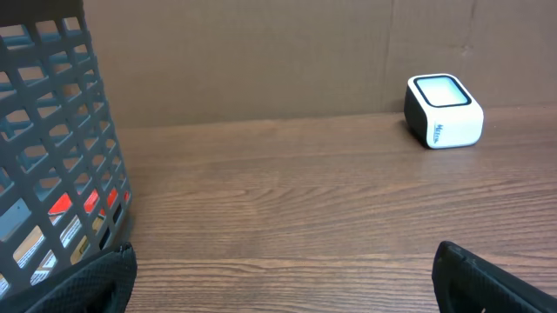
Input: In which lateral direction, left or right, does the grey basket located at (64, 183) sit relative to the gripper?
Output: Left.
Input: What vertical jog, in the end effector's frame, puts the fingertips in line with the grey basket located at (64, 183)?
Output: Down: 37 mm.
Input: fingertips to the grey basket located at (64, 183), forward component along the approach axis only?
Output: 107 mm.
